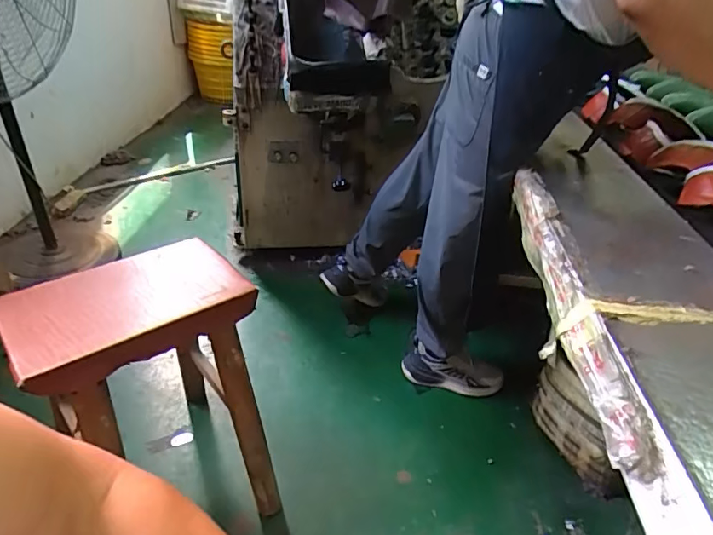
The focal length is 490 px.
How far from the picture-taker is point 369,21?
1.413 metres

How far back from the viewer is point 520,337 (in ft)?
5.659

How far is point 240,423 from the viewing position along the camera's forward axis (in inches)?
37.24

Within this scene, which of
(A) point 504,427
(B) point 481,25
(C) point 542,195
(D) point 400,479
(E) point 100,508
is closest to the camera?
(E) point 100,508

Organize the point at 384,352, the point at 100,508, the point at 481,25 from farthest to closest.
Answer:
1. the point at 384,352
2. the point at 481,25
3. the point at 100,508

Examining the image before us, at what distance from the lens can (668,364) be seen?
518mm

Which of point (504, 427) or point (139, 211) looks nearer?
point (504, 427)

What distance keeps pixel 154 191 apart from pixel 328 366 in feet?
4.858

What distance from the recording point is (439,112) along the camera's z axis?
45.51 inches

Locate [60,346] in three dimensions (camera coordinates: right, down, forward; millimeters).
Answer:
(-442, 118, 730)

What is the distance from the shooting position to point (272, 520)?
40.91 inches

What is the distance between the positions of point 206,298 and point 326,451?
22.06 inches

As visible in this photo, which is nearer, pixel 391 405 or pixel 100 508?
pixel 100 508

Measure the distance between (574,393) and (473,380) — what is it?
10.53 inches

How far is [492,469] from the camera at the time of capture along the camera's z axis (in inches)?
47.00

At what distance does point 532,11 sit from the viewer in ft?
2.820

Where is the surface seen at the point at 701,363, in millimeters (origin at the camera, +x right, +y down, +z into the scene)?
(367, 102, 520)

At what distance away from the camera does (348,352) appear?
149.4cm

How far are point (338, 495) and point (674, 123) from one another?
3.942 feet

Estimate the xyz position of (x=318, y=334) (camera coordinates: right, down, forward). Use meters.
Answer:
(-0.120, 0.210, 1.537)

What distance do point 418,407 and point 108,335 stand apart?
84.9 centimetres

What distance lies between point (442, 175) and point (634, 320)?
2.110 feet

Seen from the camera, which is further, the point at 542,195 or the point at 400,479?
the point at 400,479
